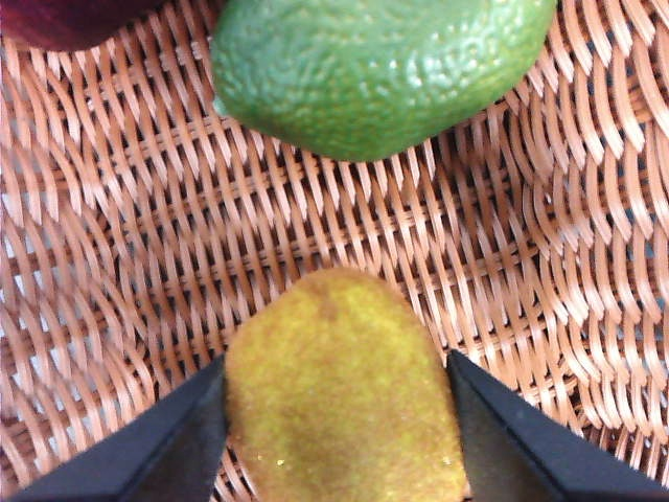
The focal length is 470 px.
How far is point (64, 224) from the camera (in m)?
0.149
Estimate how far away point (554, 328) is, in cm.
15.0
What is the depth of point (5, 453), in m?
0.130
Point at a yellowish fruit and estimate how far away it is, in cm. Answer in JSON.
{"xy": [340, 396], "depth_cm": 10.0}
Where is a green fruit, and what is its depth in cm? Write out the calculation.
Position in the image: (375, 62)
Edges: (213, 81), (518, 81)
Size in pixels = 518 - 213 = 305 px
Physical size: about 7.2 cm
Distance from the camera = focal length * physical size / size in pixels = 470 * 7.2 / 305 = 11.1 cm
